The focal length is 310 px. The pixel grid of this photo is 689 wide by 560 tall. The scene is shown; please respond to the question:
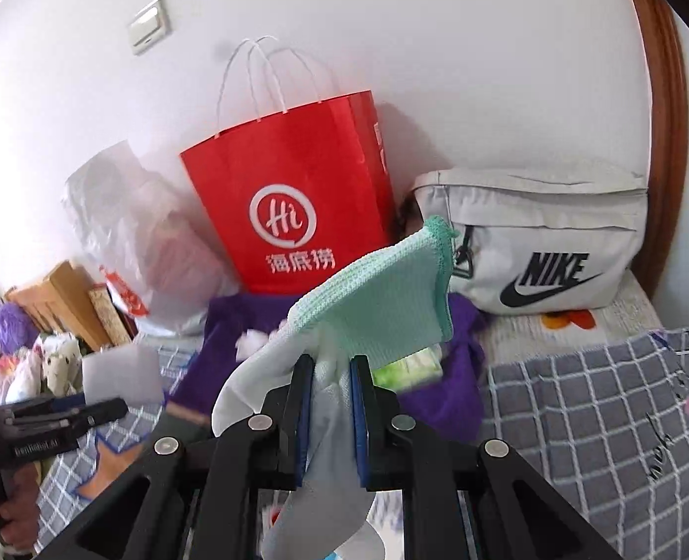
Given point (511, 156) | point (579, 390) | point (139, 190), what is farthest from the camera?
point (511, 156)

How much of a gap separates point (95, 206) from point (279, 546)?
16.59 inches

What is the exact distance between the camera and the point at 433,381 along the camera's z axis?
0.292 m

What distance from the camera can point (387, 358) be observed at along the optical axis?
127 mm

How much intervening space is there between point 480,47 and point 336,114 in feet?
0.763

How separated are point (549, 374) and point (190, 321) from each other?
0.494 metres

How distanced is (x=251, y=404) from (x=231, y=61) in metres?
0.450

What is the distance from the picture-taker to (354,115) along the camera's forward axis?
27.2cm

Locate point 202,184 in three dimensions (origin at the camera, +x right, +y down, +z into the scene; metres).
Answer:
(-0.180, -0.123, 0.345)

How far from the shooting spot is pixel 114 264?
33.9cm

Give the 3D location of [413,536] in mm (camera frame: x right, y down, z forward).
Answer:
(14, 48, 41)

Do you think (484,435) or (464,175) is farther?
(464,175)

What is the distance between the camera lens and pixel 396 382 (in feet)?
0.963

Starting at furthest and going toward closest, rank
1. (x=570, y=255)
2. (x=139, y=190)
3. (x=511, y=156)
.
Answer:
(x=511, y=156) → (x=139, y=190) → (x=570, y=255)

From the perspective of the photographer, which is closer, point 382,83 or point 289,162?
point 289,162

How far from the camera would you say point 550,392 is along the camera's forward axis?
25.0 cm

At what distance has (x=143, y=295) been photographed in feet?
1.211

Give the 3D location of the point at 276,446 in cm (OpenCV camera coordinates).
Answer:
(-1.8, 4.4, 7.0)

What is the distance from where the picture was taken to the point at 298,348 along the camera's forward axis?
0.410ft

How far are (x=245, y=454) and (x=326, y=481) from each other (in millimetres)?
33

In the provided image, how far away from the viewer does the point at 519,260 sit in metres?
0.300

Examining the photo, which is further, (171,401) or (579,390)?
(171,401)

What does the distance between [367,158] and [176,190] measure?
38.0cm
